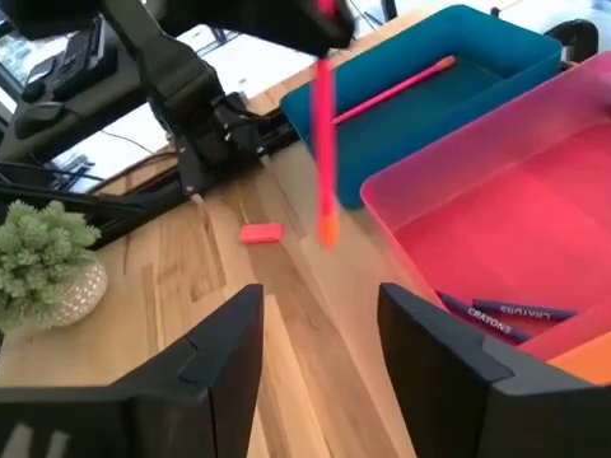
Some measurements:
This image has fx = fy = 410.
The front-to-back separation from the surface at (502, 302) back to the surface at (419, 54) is 23.0 centimetres.
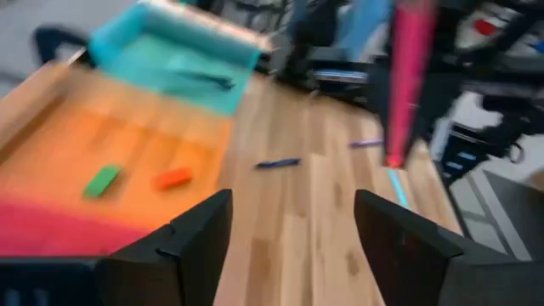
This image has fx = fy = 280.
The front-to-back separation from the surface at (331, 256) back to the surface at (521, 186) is 199.2 centimetres.
